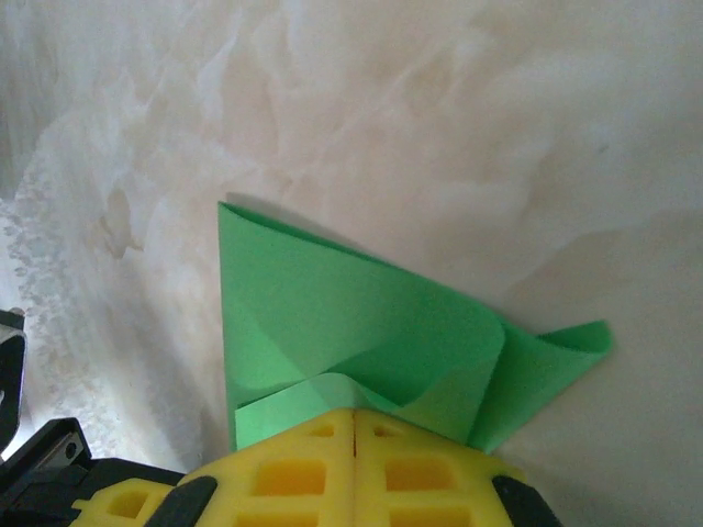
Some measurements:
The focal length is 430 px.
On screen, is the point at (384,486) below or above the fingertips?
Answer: below
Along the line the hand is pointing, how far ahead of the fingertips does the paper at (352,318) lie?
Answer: approximately 0.6 cm
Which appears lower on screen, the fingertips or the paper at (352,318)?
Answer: the fingertips
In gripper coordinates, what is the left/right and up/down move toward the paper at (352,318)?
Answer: left 0.1 cm / up 2.5 cm
